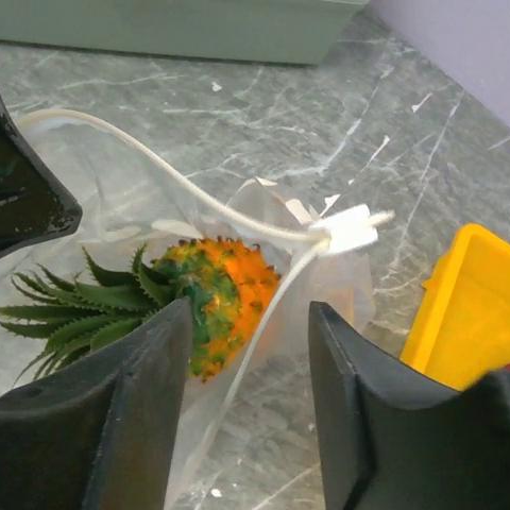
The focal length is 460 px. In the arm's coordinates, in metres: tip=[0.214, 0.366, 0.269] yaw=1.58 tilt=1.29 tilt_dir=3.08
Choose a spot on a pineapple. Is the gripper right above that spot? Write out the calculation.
Pineapple: pixel (80, 313)
Where the gripper would land: (190, 398)
Gap right in the picture ≈ -0.070 m
Gap up in the picture ≈ 0.023 m
Picture right, in the arm's axes = (cos(yaw), sin(yaw)) = (cos(1.58), sin(1.58)) = (-0.009, 1.000)
Picture up, in the arm's axes = (-sin(yaw), cos(yaw)) = (-1.000, -0.009)
Move = gap right × picture right + gap up × picture up = -0.070 × (-0.009, 1.000) + 0.023 × (-1.000, -0.009) = (-0.022, -0.070) m
New position = tip + move = (0.214, 0.366) + (-0.022, -0.070) = (0.192, 0.296) m
Distance to move = √((-0.022)² + (-0.070)²) = 0.073 m
Lined up (within 0.02 m)? 0.073 ≥ 0.02, so no
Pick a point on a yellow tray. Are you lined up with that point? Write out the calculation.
Yellow tray: pixel (506, 316)
Where the gripper would land: (190, 398)
Gap right in the picture ≈ 0.330 m
Gap up in the picture ≈ 0.094 m
Picture right, in the arm's axes = (cos(yaw), sin(yaw)) = (cos(1.58), sin(1.58)) = (-0.009, 1.000)
Picture up, in the arm's axes = (-sin(yaw), cos(yaw)) = (-1.000, -0.009)
Move = gap right × picture right + gap up × picture up = 0.330 × (-0.009, 1.000) + 0.094 × (-1.000, -0.009) = (-0.097, 0.329) m
New position = tip + move = (0.214, 0.366) + (-0.097, 0.329) = (0.117, 0.695) m
Distance to move = √((-0.097)² + 0.329²) = 0.343 m
Lined up (within 0.02 m)? 0.343 ≥ 0.02, so no
